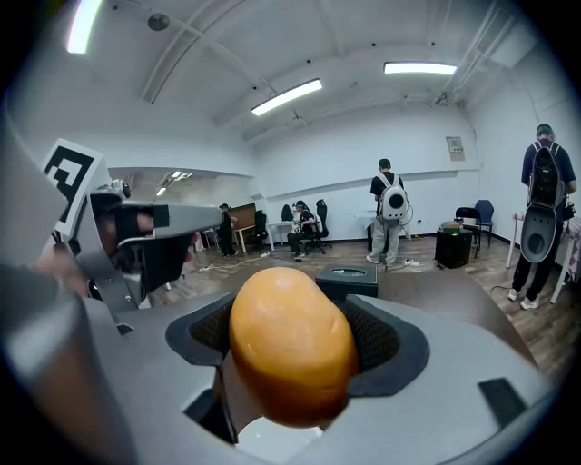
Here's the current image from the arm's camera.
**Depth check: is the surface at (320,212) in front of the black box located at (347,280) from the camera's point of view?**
nope

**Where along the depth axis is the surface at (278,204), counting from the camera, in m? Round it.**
4.2 m

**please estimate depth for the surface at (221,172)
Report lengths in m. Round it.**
2.9 m

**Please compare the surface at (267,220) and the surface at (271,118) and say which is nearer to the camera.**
the surface at (271,118)

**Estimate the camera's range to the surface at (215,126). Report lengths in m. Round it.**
2.7 m

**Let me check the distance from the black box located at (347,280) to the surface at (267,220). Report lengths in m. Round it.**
4.2 m

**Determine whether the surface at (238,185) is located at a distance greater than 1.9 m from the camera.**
yep

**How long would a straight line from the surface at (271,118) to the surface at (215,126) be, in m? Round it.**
1.4 m

